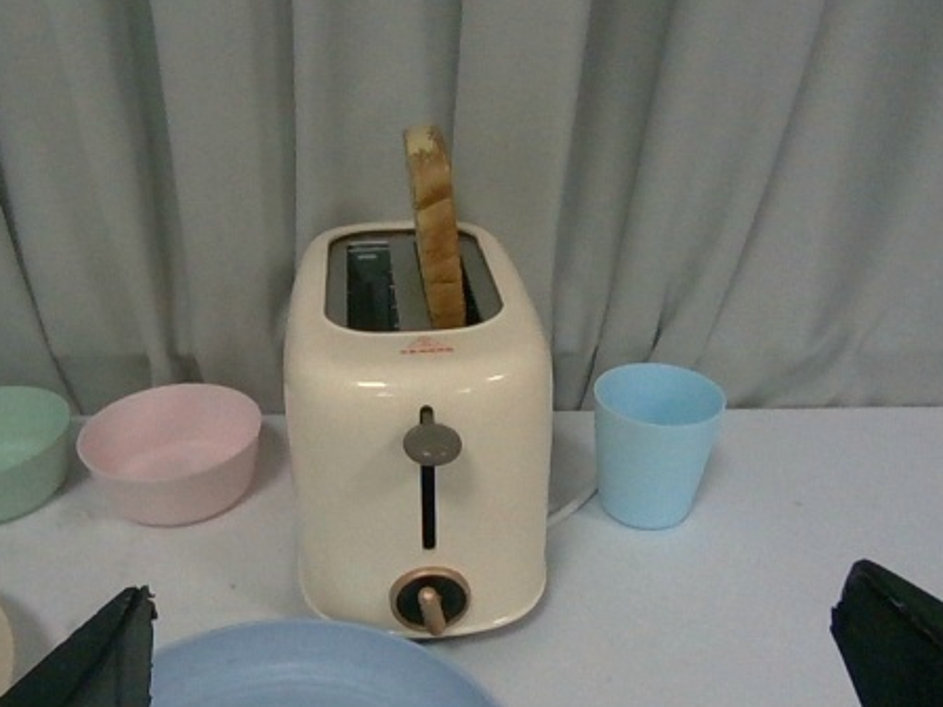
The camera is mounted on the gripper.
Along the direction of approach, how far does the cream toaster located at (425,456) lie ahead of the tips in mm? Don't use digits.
two hundred twelve millimetres
